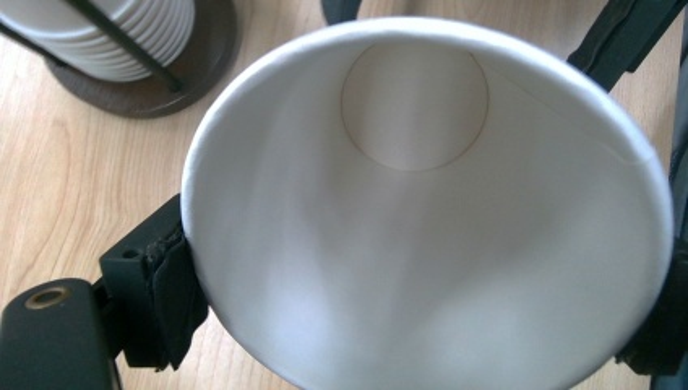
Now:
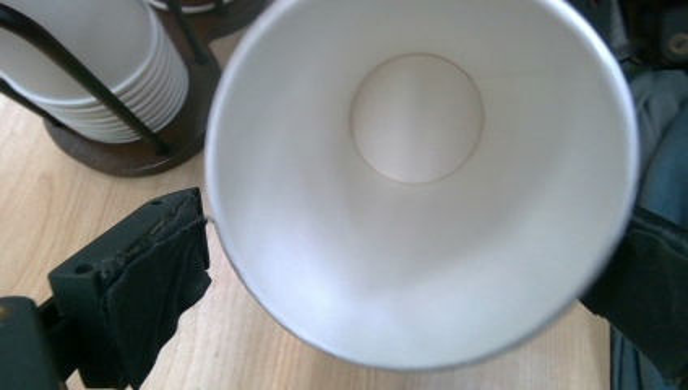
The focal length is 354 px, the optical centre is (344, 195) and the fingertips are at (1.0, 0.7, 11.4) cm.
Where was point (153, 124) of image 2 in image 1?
[162, 57]
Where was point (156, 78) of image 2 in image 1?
[158, 2]
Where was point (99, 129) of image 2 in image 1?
[105, 65]
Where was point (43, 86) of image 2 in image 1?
[34, 17]
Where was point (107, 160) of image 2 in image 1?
[119, 100]
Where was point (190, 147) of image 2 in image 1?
[205, 81]
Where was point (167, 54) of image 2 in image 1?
out of view
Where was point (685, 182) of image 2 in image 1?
out of view
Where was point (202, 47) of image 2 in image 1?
out of view
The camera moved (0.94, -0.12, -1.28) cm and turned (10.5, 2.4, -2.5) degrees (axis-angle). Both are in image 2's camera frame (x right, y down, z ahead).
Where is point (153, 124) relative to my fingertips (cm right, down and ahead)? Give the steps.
In image 1: (162, 57)
Lens distortion: small
Corrected for the turn = (162, 57) rotated by (-10.5, -2.4, 2.5) degrees = (158, 118)
Shift in y = 118 − 124 = -6 px, too small to triangulate
Depth by eye ≈ 20.1 cm
Right of the camera = (x − centre x) × depth ÷ focal length = (153 − 344) × 20.1 ÷ 354 = -10.8 cm
Down from the camera = (y − centre y) × depth ÷ focal length = (124 − 195) × 20.1 ÷ 354 = -4.0 cm
Offset = (right, down, depth) − fingertips = (-10.8, -4.0, 20.1) − (1.0, 0.7, 11.4) = (-11.8, -4.7, 8.7) cm
Would the fingertips close on that exact spot? no
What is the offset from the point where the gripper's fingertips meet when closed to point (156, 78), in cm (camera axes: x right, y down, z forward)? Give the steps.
In image 1: (158, 2)
Lens distortion: small, but the point shifts too little to triangulate reliably
Depth by eye ≈ 18.3 cm
Right of the camera = (x − centre x) × depth ÷ focal length = (156 − 344) × 18.3 ÷ 354 = -9.7 cm
Down from the camera = (y − centre y) × depth ÷ focal length = (78 − 195) × 18.3 ÷ 354 = -6.0 cm
Offset = (right, down, depth) − fingertips = (-9.7, -6.0, 18.3) − (1.0, 0.7, 11.4) = (-10.7, -6.7, 6.9) cm
Would the fingertips close on that exact spot? no
